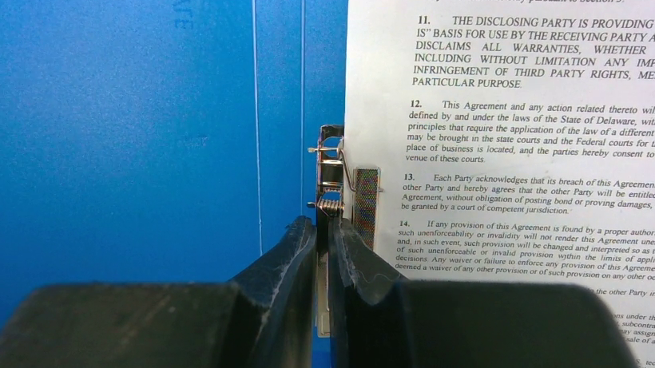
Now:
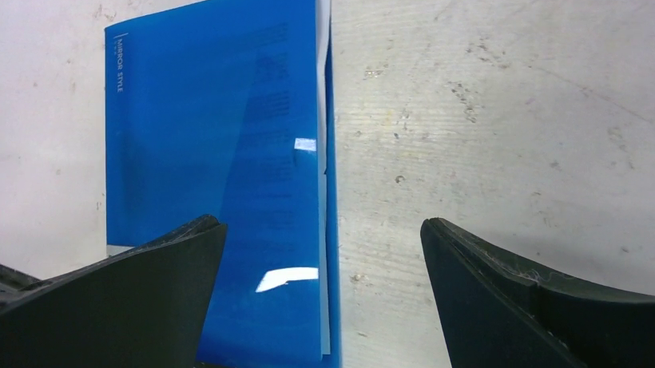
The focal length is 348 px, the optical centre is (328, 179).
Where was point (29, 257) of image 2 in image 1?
out of view
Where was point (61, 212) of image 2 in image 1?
out of view
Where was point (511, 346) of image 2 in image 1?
on the gripper
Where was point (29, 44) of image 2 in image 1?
out of view
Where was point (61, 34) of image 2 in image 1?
out of view
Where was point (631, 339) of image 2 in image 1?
on the gripper
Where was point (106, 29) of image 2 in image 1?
out of view
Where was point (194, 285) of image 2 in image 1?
on the gripper
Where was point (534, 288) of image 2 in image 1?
on the gripper
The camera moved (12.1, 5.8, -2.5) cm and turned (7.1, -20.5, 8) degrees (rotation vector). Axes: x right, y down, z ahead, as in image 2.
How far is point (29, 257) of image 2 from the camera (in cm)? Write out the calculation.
In image 1: out of view, so can't triangulate
Depth ≈ 43.9 cm
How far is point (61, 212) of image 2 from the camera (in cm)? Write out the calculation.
In image 1: out of view, so can't triangulate
Depth ≈ 41.2 cm
